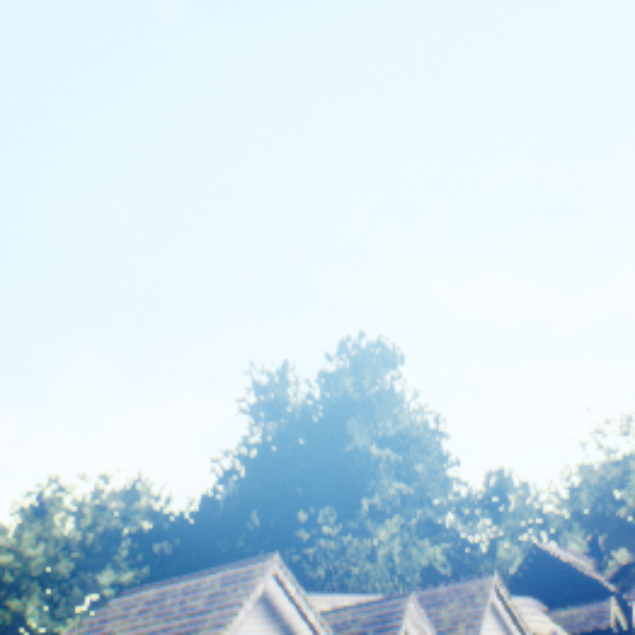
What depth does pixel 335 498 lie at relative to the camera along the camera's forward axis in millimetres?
80964

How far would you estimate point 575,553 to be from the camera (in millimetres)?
58675

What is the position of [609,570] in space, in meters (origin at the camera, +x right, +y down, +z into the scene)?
(20.25, 16.81, 53.68)

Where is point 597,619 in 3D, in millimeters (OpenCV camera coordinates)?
(16471, 16956, 45928)

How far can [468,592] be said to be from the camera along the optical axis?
33.6 m

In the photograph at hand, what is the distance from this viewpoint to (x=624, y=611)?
5059 centimetres

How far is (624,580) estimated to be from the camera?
171 feet

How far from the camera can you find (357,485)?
75.6 meters

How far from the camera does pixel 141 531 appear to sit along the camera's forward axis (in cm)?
8429

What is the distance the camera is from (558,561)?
175 feet

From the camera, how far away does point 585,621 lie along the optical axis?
46288 mm
